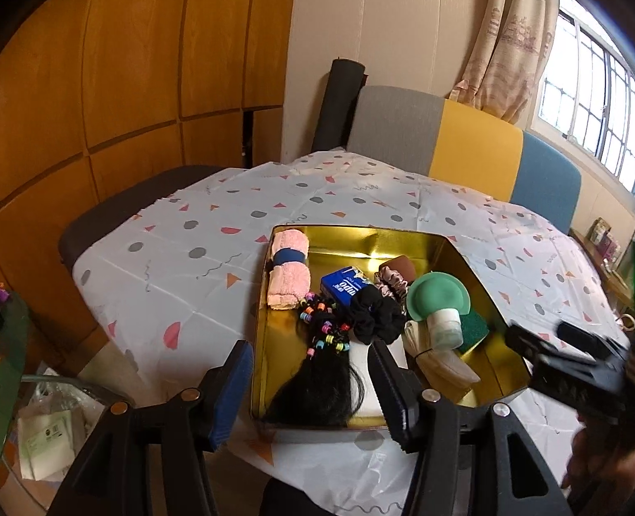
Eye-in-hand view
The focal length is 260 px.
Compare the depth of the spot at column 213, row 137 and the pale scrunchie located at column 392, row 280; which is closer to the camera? pale scrunchie located at column 392, row 280
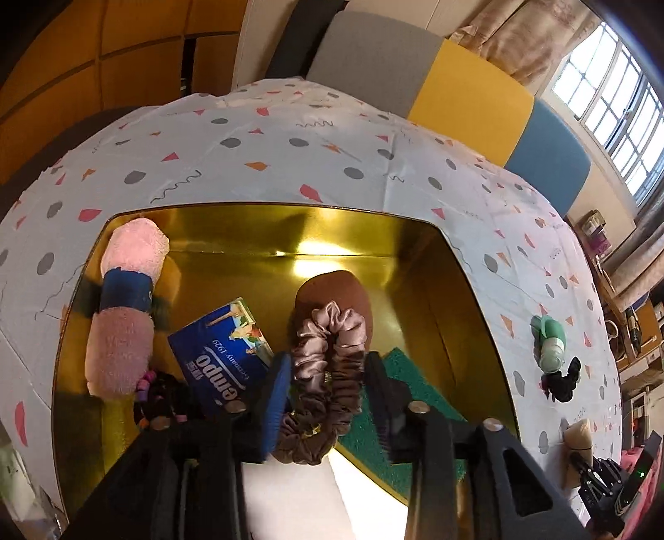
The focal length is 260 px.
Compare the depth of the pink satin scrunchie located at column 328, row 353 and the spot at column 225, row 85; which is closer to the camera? pink satin scrunchie located at column 328, row 353
